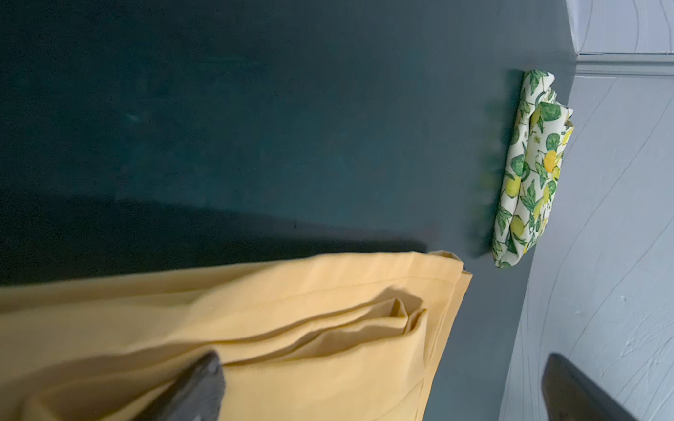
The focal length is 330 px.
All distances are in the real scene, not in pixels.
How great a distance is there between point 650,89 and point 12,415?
73.5cm

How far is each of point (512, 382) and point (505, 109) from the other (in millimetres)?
591

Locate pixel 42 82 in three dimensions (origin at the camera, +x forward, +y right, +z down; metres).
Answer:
(0.068, -0.054, -0.023)

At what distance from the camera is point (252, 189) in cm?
10.5

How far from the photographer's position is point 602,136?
0.512m

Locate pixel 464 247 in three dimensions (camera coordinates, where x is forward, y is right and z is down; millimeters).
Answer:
(261, 106, 28)

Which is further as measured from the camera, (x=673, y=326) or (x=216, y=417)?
(x=673, y=326)

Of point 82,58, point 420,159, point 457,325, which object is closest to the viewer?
point 82,58

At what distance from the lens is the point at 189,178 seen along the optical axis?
0.091 metres

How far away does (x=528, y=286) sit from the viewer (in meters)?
0.603

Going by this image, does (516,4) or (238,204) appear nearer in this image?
(238,204)

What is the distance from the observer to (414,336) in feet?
0.560

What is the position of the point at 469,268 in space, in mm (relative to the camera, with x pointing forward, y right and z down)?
(284, 120, 48)

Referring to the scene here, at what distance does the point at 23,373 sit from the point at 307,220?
0.076m

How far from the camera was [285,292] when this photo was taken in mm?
114

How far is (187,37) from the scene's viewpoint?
8.3cm

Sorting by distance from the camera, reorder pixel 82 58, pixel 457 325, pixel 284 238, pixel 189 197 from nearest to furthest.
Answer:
pixel 82 58 → pixel 189 197 → pixel 284 238 → pixel 457 325

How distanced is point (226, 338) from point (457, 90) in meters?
0.174

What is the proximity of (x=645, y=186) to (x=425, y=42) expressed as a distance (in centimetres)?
57.9

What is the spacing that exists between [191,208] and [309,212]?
42mm

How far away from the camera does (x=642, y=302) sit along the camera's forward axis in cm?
50.5

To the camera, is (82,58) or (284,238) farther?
(284,238)

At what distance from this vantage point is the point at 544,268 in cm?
58.4
